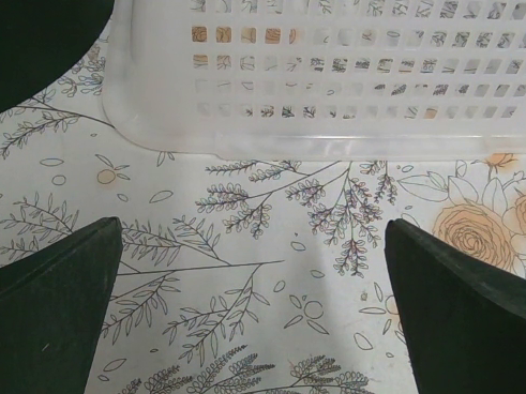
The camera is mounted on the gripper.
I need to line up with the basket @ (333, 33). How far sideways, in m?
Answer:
Roughly 0.033 metres right for the basket @ (333, 33).
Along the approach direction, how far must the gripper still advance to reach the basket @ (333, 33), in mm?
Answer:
Roughly 89 millimetres.
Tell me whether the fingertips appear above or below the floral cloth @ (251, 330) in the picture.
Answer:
In the picture, the fingertips are above the floral cloth @ (251, 330).
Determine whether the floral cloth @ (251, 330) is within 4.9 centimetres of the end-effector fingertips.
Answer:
no
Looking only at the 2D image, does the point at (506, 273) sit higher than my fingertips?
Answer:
No.
